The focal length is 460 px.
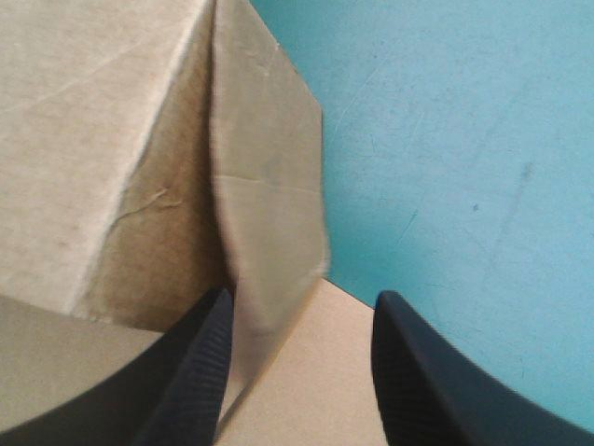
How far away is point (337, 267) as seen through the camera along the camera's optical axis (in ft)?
0.998

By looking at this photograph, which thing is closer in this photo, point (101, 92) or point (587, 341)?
point (101, 92)

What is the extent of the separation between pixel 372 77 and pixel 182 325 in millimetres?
243

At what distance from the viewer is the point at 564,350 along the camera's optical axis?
282 millimetres

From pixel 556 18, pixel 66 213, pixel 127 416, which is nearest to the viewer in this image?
pixel 127 416

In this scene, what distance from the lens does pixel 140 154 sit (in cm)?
10.8

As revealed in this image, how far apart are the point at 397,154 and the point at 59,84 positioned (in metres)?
0.221

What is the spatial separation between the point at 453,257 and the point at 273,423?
158mm

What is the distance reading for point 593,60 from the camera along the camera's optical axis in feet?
0.910

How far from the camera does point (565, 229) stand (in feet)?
0.923

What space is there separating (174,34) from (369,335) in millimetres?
234

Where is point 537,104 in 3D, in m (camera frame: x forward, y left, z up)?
(0.283, -0.148, 0.073)

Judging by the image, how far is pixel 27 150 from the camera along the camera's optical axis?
111 millimetres

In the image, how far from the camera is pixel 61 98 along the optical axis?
0.114 m

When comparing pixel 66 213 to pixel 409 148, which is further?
pixel 409 148

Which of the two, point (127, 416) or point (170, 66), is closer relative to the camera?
point (127, 416)

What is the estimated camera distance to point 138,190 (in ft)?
0.361

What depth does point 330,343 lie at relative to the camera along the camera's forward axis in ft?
0.993

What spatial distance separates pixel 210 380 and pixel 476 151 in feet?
0.796

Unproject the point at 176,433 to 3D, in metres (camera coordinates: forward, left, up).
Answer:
(0.074, 0.019, -0.033)

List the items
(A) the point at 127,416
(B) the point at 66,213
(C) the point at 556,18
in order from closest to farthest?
1. (A) the point at 127,416
2. (B) the point at 66,213
3. (C) the point at 556,18

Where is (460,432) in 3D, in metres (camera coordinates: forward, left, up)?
(0.065, -0.022, -0.028)

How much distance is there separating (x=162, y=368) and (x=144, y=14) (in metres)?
0.087
